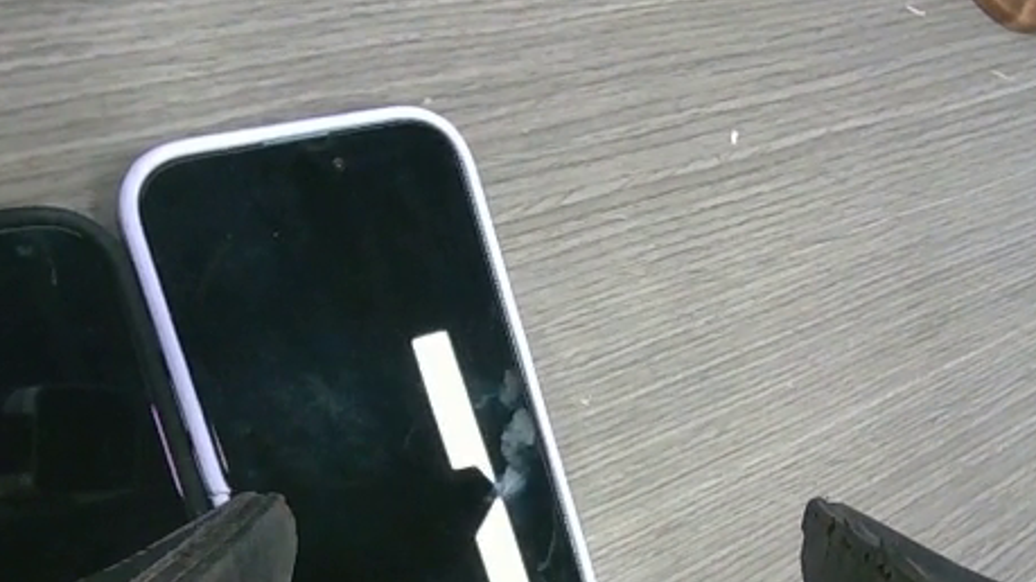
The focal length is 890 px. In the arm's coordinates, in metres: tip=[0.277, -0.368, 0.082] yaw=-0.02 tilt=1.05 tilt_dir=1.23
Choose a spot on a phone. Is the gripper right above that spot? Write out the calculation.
Phone: pixel (321, 265)
Spot straight below the gripper: (434, 512)
Gap right in the image ~ -0.026 m
Gap up in the image ~ 0.051 m
Image right, in the arm's axes = (cos(yaw), sin(yaw)) = (cos(-0.02), sin(-0.02)) = (1.000, -0.020)
Image up, in the arm's axes = (-sin(yaw), cos(yaw)) = (0.020, 1.000)
Move = gap right * image right + gap up * image up = -0.026 * (1.000, -0.020) + 0.051 * (0.020, 1.000) = (-0.025, 0.052) m
Goal = tip + move = (0.277, -0.368) + (-0.025, 0.052) = (0.252, -0.316) m
Length of the move = sqrt((-0.025)**2 + 0.052**2) = 0.058 m
Lined up (within 0.02 m)? 0.058 >= 0.02, so no
